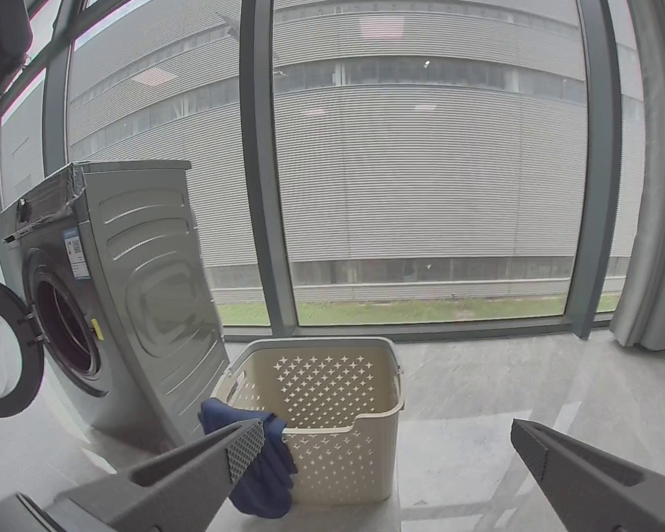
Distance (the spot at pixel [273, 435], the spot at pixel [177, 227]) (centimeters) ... 62.6
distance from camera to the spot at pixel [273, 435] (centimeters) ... 41.8
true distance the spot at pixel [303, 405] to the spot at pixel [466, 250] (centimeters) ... 91.3
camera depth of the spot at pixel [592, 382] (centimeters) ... 67.2
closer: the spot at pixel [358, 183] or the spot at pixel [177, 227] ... spot at pixel [177, 227]
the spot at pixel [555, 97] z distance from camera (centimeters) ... 81.5
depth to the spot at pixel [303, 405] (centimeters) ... 71.4
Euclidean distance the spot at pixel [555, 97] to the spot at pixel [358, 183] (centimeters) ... 97.7
